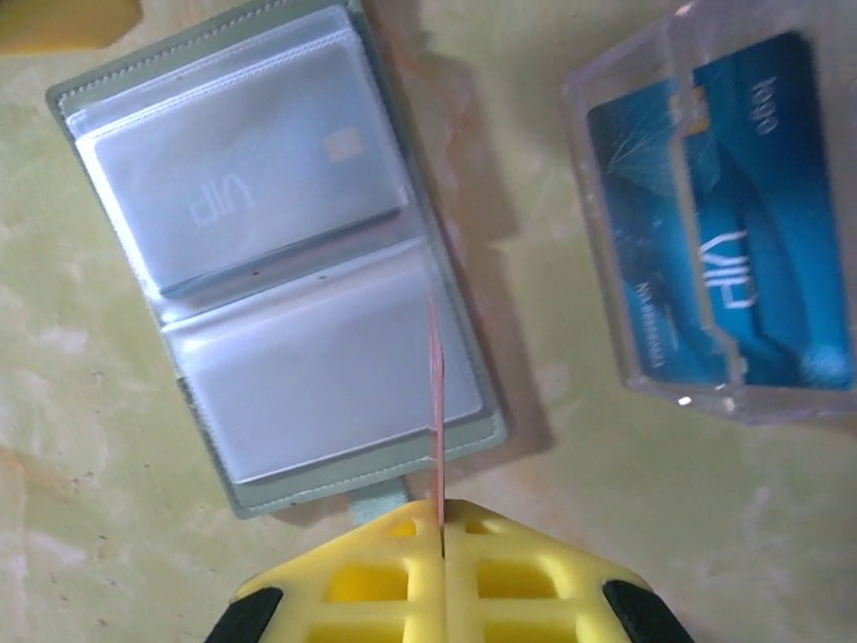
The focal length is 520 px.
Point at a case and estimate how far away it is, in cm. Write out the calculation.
Location: (243, 146)
Opposite edges: (195, 28), (357, 487)
Size in the image = √((357 - 195)² + (487 - 28)²) = 487 px
True size ≈ 16.1 cm
Distance from the camera = focal length · true size / size in the image = 520 · 16.1 / 487 = 17.2 cm
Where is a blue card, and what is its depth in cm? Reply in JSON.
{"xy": [751, 153], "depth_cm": 12.8}
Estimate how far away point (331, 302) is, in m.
0.173
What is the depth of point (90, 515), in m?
0.203
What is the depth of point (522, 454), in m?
0.188
